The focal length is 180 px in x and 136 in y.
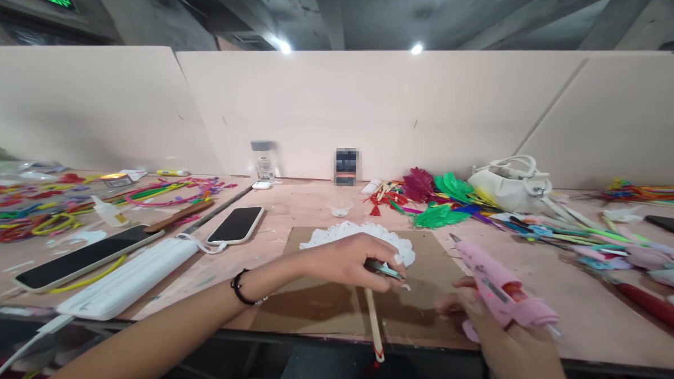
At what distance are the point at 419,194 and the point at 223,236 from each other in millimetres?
546

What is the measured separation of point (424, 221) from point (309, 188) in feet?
1.280

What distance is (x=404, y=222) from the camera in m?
0.449

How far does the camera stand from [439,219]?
0.454 m

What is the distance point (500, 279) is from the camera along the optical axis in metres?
0.170

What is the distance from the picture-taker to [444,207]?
0.485 m

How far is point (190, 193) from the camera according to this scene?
58.3cm

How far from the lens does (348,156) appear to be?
64.5 centimetres

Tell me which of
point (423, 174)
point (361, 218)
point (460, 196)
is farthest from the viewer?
point (423, 174)

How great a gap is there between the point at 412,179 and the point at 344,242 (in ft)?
1.655

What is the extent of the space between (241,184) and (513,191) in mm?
849

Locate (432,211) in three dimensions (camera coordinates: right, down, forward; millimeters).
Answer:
(256, 77, 478)

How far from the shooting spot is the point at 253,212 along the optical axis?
18.34 inches

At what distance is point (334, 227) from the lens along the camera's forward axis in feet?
1.370

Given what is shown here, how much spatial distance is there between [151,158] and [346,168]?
79.6cm

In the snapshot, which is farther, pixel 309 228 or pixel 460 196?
pixel 460 196

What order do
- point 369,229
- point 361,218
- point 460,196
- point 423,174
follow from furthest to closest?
1. point 423,174
2. point 460,196
3. point 361,218
4. point 369,229

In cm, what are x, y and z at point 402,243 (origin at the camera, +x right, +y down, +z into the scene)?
(13.3, 14.6, 36.2)

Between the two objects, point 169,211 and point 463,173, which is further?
point 463,173

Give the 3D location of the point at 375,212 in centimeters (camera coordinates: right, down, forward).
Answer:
(10.7, 8.4, 49.4)

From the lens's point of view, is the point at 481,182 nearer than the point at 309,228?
No

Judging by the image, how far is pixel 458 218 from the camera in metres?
0.464

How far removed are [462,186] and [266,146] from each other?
26.35 inches
